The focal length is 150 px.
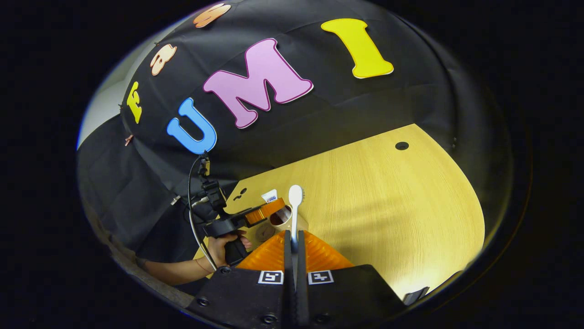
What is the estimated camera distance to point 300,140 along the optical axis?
0.624 meters

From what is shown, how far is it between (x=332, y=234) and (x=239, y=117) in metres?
0.576

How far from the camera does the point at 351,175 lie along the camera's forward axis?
46.7 centimetres

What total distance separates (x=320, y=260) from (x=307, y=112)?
1.758 feet

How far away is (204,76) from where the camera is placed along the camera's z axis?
398mm

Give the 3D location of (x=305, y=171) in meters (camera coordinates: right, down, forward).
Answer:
(0.062, 0.010, 0.641)

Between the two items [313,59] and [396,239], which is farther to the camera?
[313,59]

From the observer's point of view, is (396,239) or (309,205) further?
(309,205)

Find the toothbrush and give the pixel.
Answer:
(295, 208)

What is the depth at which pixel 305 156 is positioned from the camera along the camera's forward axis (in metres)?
0.703

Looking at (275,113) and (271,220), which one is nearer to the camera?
(271,220)

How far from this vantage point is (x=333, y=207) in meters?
0.404

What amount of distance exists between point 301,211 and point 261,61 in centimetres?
60.1

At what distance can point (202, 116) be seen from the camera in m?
0.536

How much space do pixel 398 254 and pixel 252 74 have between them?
28.14 inches

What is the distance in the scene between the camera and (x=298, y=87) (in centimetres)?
43.9

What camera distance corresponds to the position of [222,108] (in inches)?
20.12

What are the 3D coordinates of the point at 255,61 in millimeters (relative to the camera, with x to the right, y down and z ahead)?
(-125, -425, 364)
